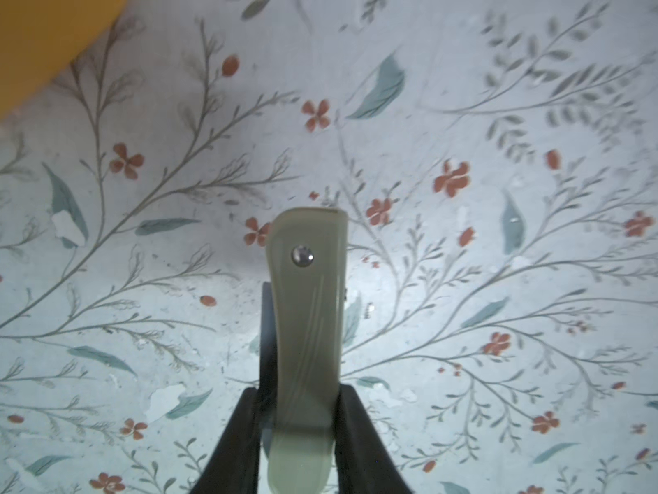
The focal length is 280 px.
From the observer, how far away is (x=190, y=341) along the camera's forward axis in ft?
0.45

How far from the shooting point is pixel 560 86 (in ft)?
0.42

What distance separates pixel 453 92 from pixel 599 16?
2.44 inches

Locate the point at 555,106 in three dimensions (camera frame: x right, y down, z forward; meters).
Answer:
(0.098, -0.058, 0.129)

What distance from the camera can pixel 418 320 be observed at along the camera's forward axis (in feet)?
0.50

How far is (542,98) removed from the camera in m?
0.13

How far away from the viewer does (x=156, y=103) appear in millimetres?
106

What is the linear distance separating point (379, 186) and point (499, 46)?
70mm

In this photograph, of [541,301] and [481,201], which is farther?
[541,301]

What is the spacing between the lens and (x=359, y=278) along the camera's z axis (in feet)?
0.46

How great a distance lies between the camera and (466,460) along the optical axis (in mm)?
189

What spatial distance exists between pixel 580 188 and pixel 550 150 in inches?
1.00

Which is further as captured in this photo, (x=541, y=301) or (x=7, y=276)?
(x=541, y=301)

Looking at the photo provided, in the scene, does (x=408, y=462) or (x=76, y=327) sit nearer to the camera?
(x=76, y=327)

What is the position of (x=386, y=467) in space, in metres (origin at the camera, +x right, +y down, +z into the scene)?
(0.012, 0.045, 0.062)

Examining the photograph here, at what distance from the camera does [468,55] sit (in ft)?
0.39

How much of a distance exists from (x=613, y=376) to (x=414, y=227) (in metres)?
0.16
